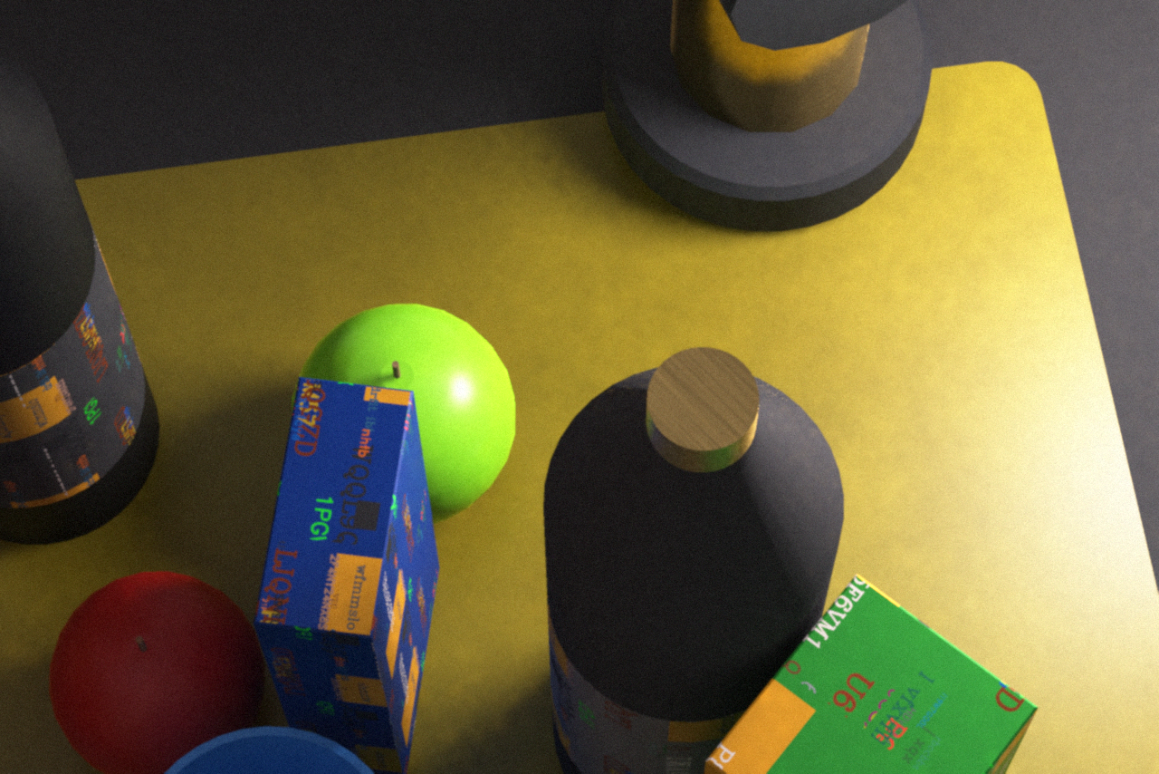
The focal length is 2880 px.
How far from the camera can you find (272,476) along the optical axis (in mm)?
1094

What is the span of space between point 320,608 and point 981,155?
385 mm

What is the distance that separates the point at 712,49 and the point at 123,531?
0.285 meters

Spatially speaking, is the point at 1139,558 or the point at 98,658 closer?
the point at 98,658

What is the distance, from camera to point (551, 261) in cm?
112.9

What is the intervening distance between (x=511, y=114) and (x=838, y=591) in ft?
0.776

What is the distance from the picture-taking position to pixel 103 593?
1015 mm

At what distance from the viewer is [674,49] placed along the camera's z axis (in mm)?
1116

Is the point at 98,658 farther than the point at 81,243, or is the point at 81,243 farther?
the point at 98,658

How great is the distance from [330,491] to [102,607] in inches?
5.51

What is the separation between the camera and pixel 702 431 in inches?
30.13

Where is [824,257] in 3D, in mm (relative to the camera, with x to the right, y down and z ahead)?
(96, -51, 1129)

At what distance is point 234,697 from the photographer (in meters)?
1.004

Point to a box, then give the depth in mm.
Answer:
(350, 571), 897 mm

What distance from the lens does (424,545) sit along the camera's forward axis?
1013 millimetres

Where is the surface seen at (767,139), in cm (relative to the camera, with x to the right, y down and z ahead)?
(7.2, -9.5, 111.0)

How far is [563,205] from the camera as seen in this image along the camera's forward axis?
113.8 centimetres

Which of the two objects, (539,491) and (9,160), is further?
(539,491)
